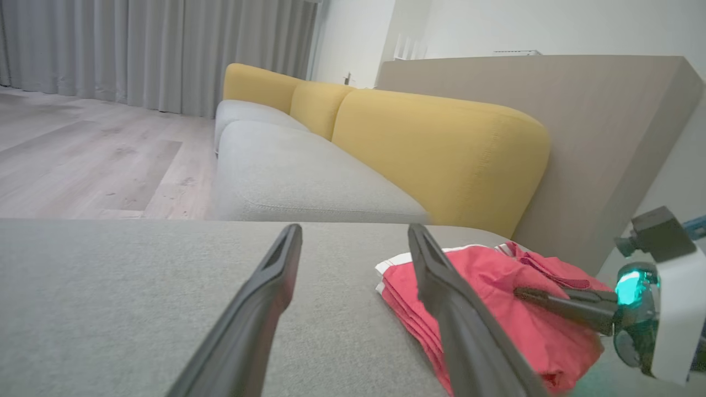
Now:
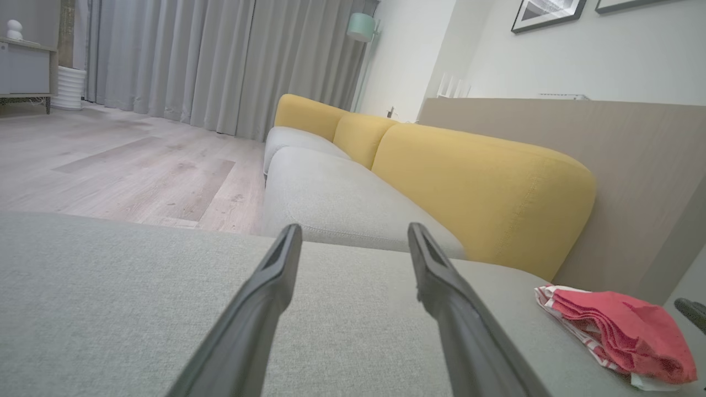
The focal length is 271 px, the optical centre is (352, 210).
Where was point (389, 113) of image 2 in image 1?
[346, 80]
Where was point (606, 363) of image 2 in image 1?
hidden
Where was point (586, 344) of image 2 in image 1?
hidden
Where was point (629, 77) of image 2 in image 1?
[578, 30]
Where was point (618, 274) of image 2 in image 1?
[571, 224]
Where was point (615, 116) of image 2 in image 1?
[566, 70]
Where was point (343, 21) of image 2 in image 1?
out of view
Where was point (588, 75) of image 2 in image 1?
[540, 30]
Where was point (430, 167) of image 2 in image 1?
[390, 133]
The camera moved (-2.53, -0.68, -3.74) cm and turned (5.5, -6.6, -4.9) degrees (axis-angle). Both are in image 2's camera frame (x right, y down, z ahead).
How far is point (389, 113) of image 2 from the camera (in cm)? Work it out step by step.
Match in image 1: (346, 80)
Lens distortion: small
Corrected for the turn = (346, 80) rotated by (-5.5, 6.6, 4.9) degrees = (387, 111)
Parallax in x = 387 - 389 = -2 px, too small to triangulate
Estimated depth ≈ 236.1 cm
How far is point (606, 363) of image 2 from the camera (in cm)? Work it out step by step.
Match in image 1: hidden, so can't triangulate
Estimated depth ≈ 34.1 cm
